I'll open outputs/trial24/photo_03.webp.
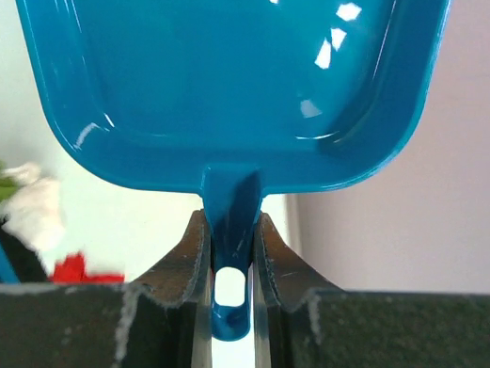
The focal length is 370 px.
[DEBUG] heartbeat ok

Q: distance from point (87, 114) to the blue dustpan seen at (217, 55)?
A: 4.8 cm.
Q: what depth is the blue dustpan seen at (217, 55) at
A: 12.5 cm.
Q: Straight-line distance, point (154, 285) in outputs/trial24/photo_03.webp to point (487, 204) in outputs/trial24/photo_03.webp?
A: 42.9 cm.
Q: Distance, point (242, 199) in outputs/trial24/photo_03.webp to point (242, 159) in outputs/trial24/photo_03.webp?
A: 1.5 cm.
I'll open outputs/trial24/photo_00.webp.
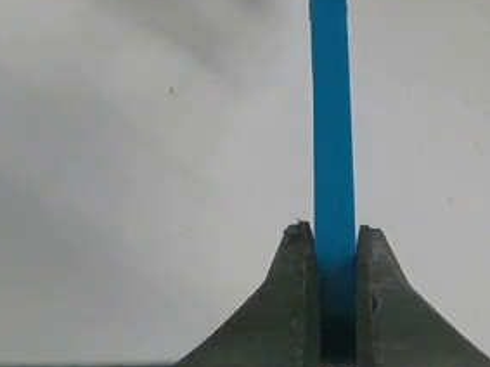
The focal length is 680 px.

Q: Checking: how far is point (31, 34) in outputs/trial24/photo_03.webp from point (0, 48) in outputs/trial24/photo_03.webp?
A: 51.1 cm.
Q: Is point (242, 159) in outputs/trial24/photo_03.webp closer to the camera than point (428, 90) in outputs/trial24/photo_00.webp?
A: Yes.
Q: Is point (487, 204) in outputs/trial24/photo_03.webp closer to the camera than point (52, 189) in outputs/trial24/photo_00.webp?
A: No.
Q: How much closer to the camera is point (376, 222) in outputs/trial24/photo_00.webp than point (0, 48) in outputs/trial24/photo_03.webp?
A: 21.0 cm.
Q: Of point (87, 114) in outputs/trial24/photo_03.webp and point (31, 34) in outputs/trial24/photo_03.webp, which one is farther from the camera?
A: Point (87, 114) in outputs/trial24/photo_03.webp.
